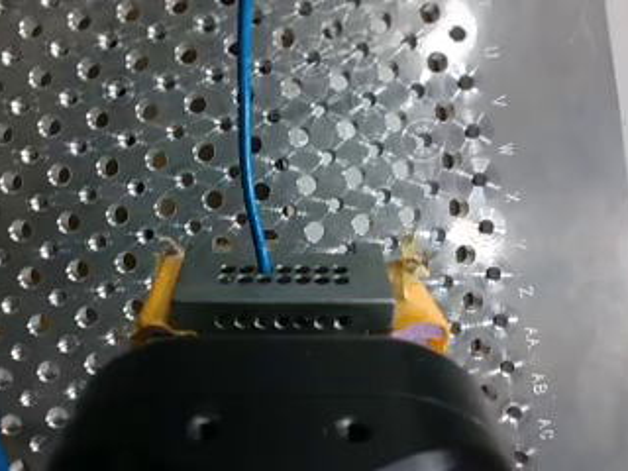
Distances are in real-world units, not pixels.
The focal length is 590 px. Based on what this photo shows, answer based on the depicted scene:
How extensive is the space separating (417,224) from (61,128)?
0.153 meters

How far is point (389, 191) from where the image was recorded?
24.9cm

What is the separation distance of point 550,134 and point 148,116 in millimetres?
168

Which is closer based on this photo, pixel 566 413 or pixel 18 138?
pixel 18 138

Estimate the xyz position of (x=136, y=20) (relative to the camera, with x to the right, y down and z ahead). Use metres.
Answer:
(-0.073, -0.088, 0.238)

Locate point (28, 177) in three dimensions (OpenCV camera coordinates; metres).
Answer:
(-0.118, -0.024, 0.238)

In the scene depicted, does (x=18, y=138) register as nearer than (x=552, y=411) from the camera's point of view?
Yes

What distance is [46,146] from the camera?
0.238 meters

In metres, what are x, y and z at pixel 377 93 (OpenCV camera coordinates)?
(0.026, -0.059, 0.247)

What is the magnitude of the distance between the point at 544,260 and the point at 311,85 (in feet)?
0.403

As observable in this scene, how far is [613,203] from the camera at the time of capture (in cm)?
25.6

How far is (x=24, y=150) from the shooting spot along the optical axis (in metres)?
0.237

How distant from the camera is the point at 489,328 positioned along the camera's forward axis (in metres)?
0.255

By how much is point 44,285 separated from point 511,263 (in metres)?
0.197

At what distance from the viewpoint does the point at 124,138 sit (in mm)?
242

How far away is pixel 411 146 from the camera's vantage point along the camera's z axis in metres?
0.249

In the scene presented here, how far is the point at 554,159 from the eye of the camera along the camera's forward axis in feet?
0.832

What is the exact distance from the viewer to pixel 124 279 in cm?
24.3

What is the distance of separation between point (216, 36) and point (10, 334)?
0.496ft

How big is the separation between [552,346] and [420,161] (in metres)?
0.097
